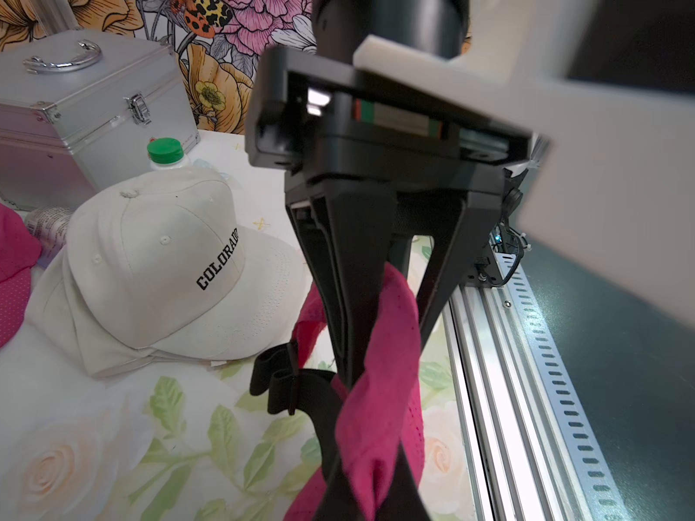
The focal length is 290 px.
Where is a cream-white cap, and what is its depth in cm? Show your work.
Position in the image: (167, 283)
Edge pixels: (150, 172), (173, 359)
Size in the image = √((173 - 150)² + (359 - 172)²) = 188 px
Physical size ≈ 19.5 cm
Depth = focal length · physical size / size in the image = 290 · 19.5 / 188 = 30.1 cm
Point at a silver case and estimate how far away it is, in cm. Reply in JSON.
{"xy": [57, 140], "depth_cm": 34.3}
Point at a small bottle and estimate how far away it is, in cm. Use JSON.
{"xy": [167, 156], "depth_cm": 39.2}
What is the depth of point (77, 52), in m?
0.41
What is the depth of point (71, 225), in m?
0.28
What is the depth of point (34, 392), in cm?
28.9
